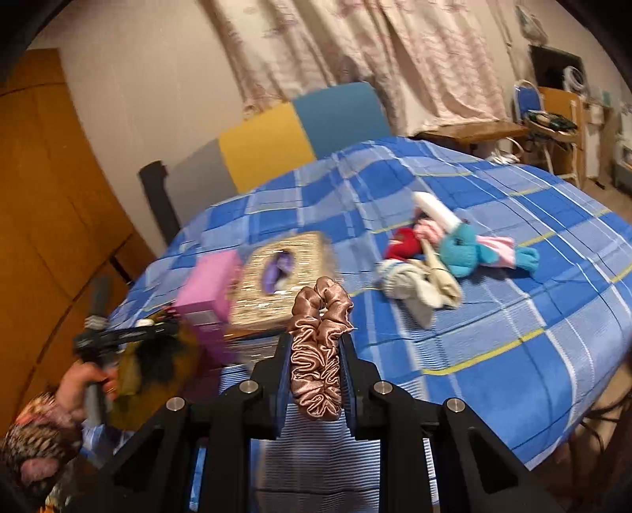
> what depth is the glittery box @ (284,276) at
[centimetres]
26.0 centimeters.
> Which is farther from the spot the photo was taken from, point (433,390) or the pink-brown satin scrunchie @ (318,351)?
Point (433,390).
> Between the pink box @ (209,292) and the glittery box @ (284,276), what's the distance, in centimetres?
8.6 centimeters.
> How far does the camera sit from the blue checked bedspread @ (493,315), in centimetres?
22.8 centimeters.
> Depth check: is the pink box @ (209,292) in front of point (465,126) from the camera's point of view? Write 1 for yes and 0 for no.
1
